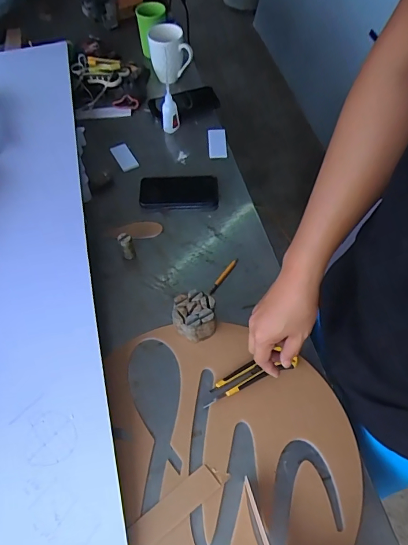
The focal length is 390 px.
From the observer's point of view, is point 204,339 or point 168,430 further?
point 204,339

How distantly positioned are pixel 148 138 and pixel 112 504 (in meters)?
0.773

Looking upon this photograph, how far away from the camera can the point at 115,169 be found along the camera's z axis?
0.880m

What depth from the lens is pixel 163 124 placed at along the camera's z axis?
95.2 cm

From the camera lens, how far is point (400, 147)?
420 millimetres

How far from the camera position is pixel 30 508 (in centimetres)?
49.7

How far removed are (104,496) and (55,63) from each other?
39.67 inches

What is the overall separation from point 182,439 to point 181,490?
0.071 m

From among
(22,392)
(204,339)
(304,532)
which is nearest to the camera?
(304,532)

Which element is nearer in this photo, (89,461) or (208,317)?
(89,461)

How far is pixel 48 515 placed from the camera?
0.492 m

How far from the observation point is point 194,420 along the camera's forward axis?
582 mm

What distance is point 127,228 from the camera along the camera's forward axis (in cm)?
79.9

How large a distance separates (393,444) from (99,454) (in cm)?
41.5

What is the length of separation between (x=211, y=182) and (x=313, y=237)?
443 millimetres

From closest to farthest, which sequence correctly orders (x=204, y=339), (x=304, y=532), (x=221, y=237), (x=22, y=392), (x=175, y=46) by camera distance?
(x=304, y=532), (x=22, y=392), (x=204, y=339), (x=221, y=237), (x=175, y=46)

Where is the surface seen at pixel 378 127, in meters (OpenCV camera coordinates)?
(0.171, -0.138, 0.413)

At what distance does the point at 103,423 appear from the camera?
0.558 meters

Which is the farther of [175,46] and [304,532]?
[175,46]

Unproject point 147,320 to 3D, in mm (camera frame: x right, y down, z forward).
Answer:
(-99, 87, 684)

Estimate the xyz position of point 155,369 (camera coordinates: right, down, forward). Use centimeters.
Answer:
(-8.0, 16.3, 63.6)

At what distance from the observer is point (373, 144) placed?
420mm

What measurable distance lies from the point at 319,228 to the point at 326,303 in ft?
0.458
